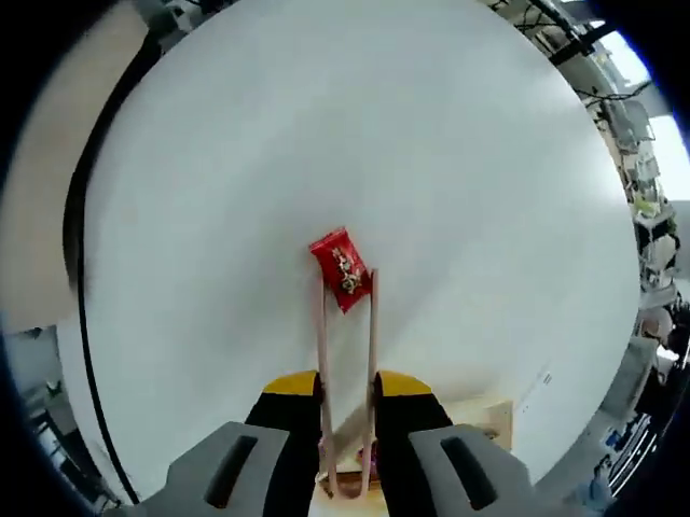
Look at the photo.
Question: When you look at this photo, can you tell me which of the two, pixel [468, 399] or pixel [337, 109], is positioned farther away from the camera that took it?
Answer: pixel [468, 399]

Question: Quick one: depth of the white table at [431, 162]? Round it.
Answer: approx. 5 in

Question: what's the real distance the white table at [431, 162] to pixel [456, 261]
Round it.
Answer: approx. 3 in

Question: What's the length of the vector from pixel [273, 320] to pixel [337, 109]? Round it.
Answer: approx. 6 in

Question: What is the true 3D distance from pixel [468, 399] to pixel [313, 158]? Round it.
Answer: approx. 9 in

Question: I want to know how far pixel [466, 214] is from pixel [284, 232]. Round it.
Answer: approx. 5 in

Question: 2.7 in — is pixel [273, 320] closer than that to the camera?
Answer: no

